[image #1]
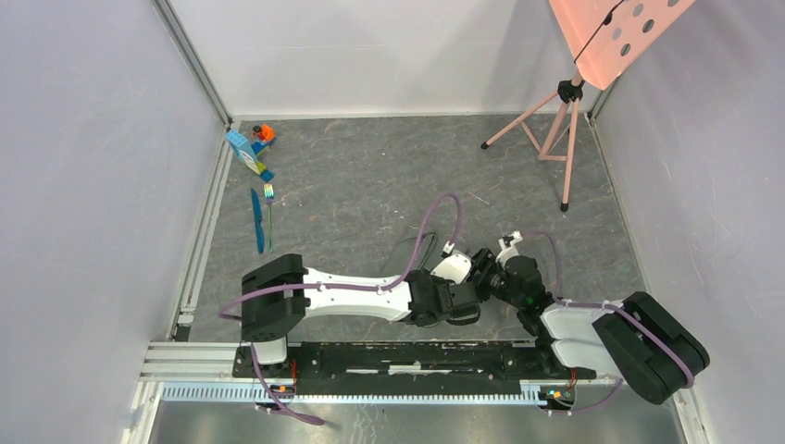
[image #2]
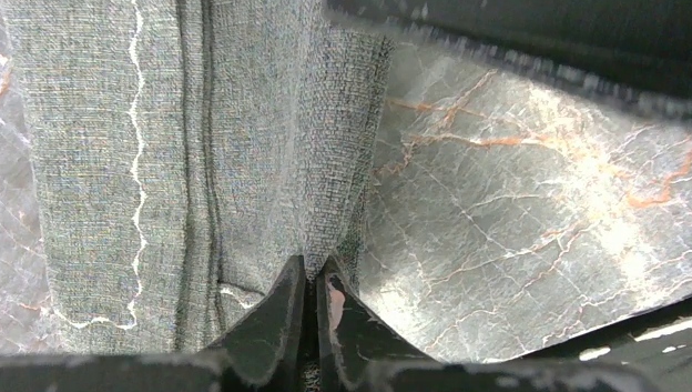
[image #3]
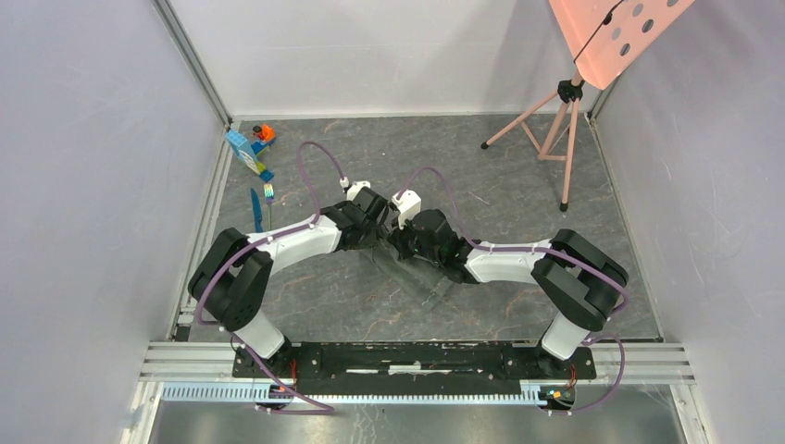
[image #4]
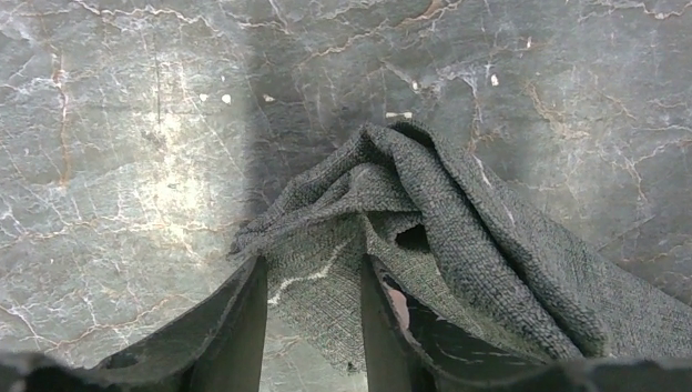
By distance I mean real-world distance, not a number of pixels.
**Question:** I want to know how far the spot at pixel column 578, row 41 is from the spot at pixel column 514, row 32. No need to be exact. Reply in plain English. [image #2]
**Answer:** Somewhere around 1 centimetre.

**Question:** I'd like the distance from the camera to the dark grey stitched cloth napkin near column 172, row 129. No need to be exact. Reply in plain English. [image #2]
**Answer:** About 18 centimetres from the camera.

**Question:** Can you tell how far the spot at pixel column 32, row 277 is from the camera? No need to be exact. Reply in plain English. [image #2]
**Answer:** Around 22 centimetres.

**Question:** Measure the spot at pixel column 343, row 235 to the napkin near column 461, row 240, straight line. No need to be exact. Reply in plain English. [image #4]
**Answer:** Best guess: 4 centimetres.

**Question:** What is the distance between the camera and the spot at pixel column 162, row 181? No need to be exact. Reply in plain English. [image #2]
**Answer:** Looks like 18 centimetres.

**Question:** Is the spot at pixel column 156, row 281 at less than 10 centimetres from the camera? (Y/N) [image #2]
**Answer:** N.

